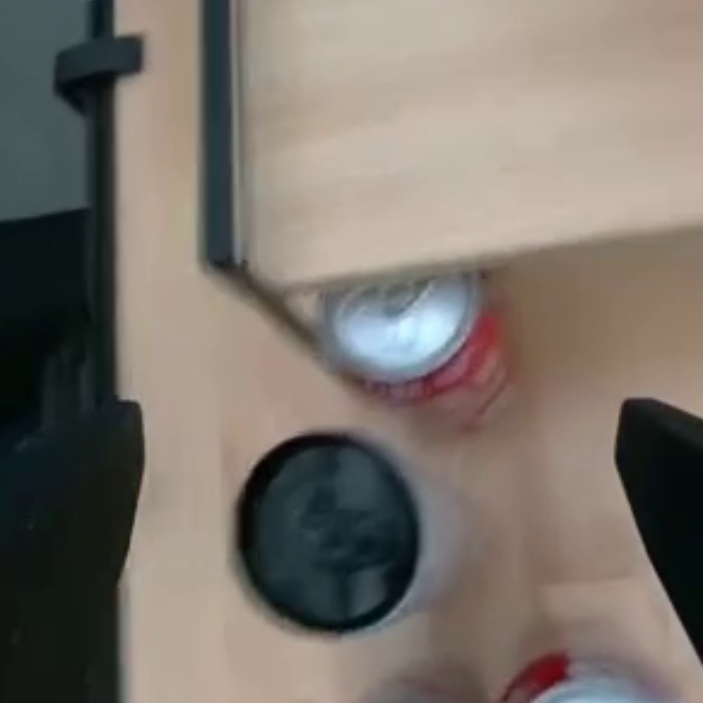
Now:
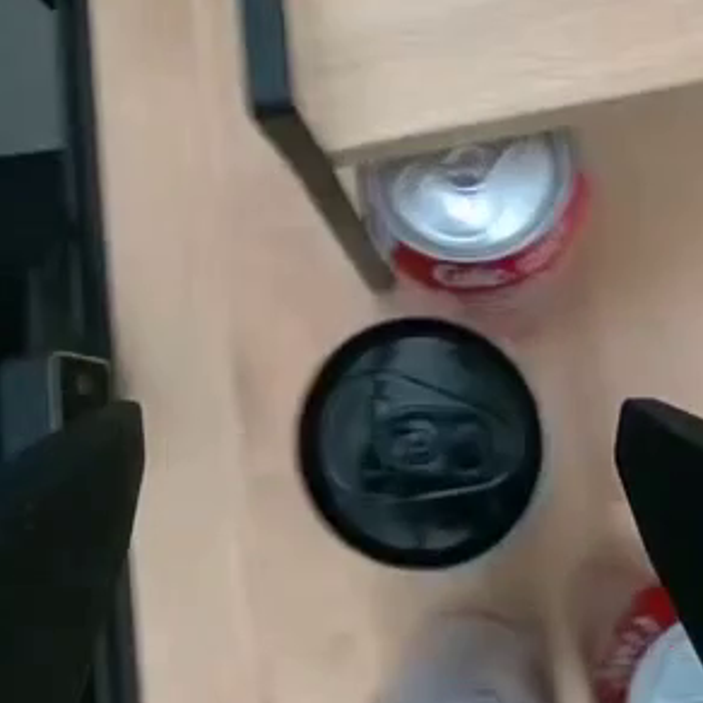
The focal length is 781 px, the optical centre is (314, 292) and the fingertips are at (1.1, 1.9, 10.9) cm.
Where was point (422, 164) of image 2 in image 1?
[358, 296]
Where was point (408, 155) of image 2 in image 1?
[346, 288]
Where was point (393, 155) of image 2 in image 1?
[332, 289]
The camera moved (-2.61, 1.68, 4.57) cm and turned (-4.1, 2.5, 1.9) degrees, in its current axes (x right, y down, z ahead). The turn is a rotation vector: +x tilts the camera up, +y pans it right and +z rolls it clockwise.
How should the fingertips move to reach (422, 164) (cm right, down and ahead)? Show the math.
Match in image 1: (358, 296)
Lens distortion: small
Corrected for the turn = (358, 296) rotated by (4.1, -2.5, -1.9) degrees = (323, 239)
Disparity in x = 323 - 422 = -99 px
Pixels from centre = 323 - 314 = 9 px
Depth = (focal length × move right - pixels from centre × move ahead) / disparity = (781 × (-2.61) - 9 × 4.57) / (-99) = (-2038.41 - 41.13) / (-99) = -2079.54 / (-99) = 21.0 cm
Right of the camera = (x - centre x) × depth / focal length = (422 - 314) × 21.0 / 781 = 2.9 cm
Down from the camera = (y - centre y) × depth / focal length = (164 - 292) × 21.0 / 781 = -3.4 cm
From the fingertips = (right, down, depth) - fingertips = (2.9, -3.4, 21.0) - (1.1, 1.9, 10.9) = (1.8, -5.3, 10.1) cm
If I closed now, would that point be between the fingertips? no
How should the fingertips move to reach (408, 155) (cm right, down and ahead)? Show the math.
Match in image 1: (346, 288)
Lens distortion: small
Corrected for the turn = (346, 288) rotated by (4.1, -2.5, -1.9) degrees = (311, 232)
Disparity in x = 311 - 408 = -97 px
Pixels from centre = 311 - 314 = -3 px
Depth = (focal length × move right - pixels from centre × move ahead) / disparity = (781 × (-2.61) - (-3) × 4.57) / (-97) = (-2038.41 - (-13.71)) / (-97) = -2024.7 / (-97) = 20.9 cm
Right of the camera = (x - centre x) × depth / focal length = (408 - 314) × 20.9 / 781 = 2.5 cm
Down from the camera = (y - centre y) × depth / focal length = (155 - 292) × 20.9 / 781 = -3.7 cm
From the fingertips = (right, down, depth) - fingertips = (2.5, -3.7, 20.9) - (1.1, 1.9, 10.9) = (1.4, -5.6, 10.0) cm
If I closed now, would that point be between the fingertips? no
